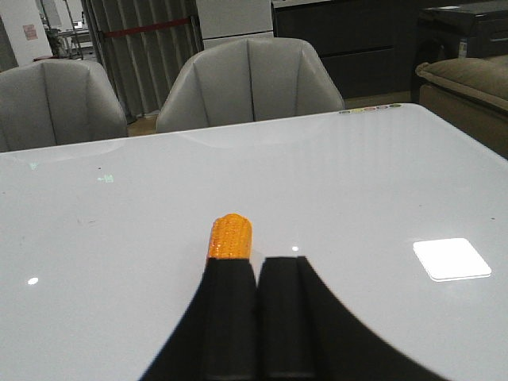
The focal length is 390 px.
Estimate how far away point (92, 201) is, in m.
0.62
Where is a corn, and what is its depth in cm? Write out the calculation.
Pixel: (232, 230)
Edges: (210, 236), (251, 236)
Size in pixels = 251 - 210 = 41 px
Actual size ≈ 4.3 cm
Distance = focal length × actual size / size in pixels = 390 × 4.3 / 41 = 40.9 cm
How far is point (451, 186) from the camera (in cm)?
52.4
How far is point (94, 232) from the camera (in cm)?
53.1
